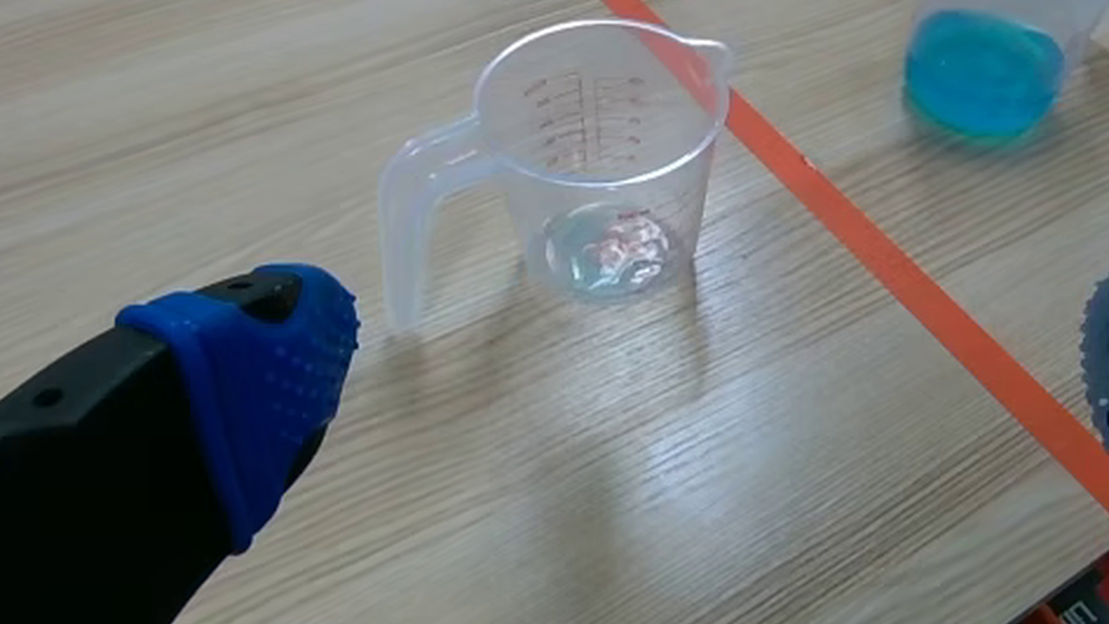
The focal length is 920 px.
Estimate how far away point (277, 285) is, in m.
0.099
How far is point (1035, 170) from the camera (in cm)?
44.6
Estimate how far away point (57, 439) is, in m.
0.071
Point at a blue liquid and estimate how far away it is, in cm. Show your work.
Pixel: (981, 71)
Endpoints: (908, 51), (1052, 99)
Size in pixels = √((1052 - 908)² + (99 - 51)²) = 152 px
True size ≈ 7.3 cm
Distance from the camera = focal length × true size / size in pixels = 920 × 7.3 / 152 = 44.2 cm
